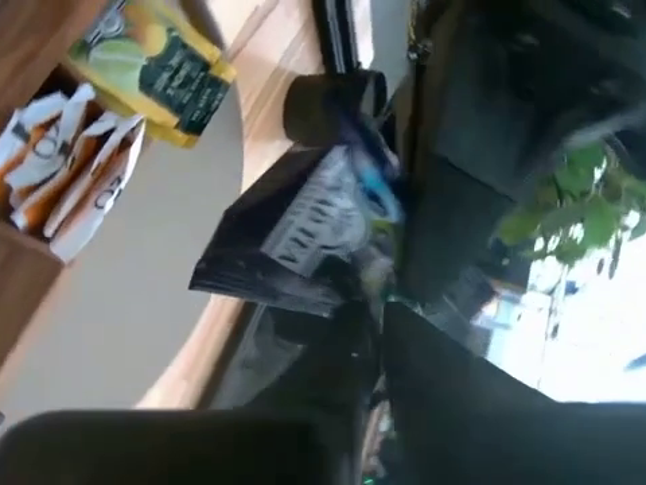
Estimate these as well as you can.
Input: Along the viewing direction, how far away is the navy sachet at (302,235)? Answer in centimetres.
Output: 10.8 centimetres.
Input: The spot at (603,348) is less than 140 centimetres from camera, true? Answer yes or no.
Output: No.
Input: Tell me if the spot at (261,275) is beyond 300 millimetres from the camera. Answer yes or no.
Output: No.
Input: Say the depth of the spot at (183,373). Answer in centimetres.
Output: 45.8 centimetres.
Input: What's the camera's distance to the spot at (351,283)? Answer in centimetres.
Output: 11.2 centimetres.
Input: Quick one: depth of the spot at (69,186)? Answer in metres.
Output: 0.197 metres.
